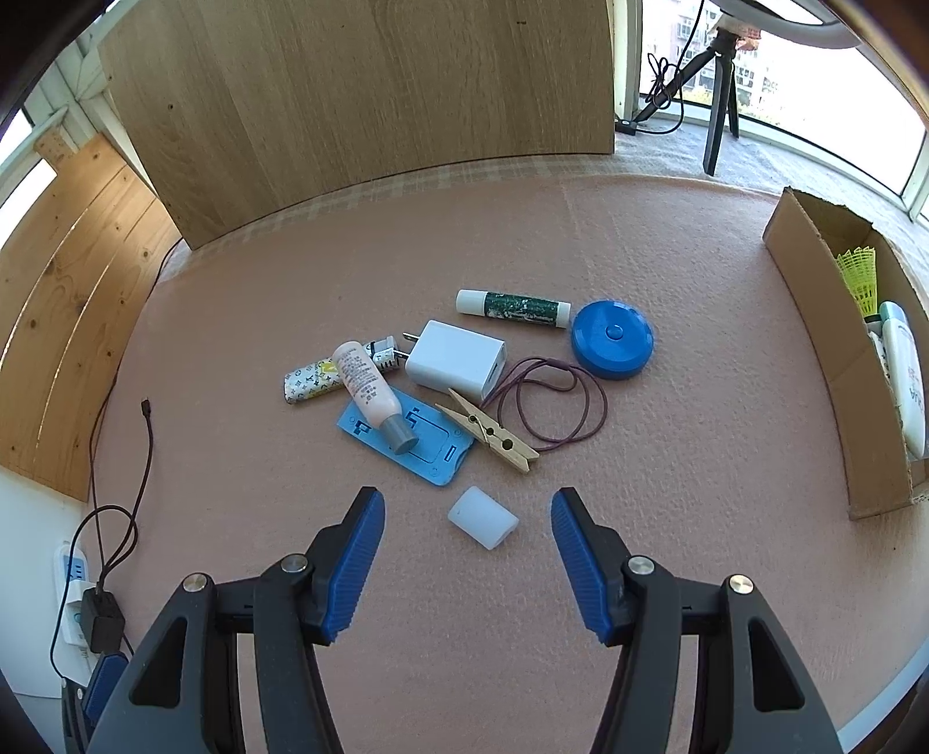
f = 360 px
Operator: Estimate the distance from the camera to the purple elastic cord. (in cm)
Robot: 19.6
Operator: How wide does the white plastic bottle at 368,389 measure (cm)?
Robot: 2.0
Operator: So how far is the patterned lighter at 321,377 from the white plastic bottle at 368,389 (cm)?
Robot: 5.1
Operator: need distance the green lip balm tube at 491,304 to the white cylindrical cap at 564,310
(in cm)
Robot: 4.4
